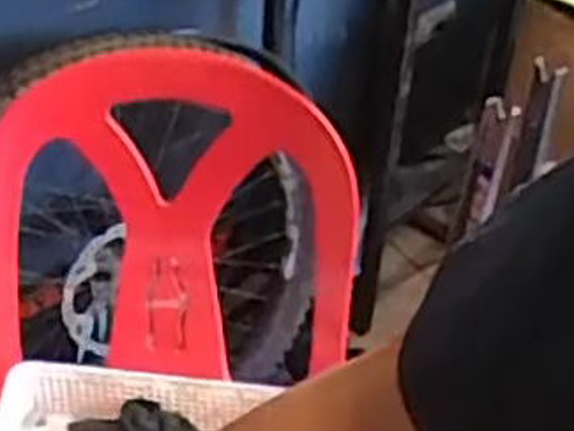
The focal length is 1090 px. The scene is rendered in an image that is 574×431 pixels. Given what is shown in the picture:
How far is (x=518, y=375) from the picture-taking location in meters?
0.363

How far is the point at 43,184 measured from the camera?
1.449 meters

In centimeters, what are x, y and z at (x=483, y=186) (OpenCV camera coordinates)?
(25.8, -4.2, 152.5)

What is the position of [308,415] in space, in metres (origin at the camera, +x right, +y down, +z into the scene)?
(0.007, 0.078, 0.441)

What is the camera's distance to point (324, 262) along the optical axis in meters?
1.172

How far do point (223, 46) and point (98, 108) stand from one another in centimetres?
46.7

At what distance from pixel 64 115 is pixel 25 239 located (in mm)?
373

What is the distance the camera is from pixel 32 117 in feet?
3.546

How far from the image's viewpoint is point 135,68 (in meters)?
1.065

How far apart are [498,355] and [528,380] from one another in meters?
0.012

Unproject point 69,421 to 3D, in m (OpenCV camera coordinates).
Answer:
(-0.240, 0.226, 1.198)

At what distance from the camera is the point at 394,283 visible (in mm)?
1885

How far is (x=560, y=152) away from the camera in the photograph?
1.601 m

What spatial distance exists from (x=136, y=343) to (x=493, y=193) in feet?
1.779

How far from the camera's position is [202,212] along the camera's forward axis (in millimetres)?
1196

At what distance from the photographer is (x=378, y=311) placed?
5.976 ft
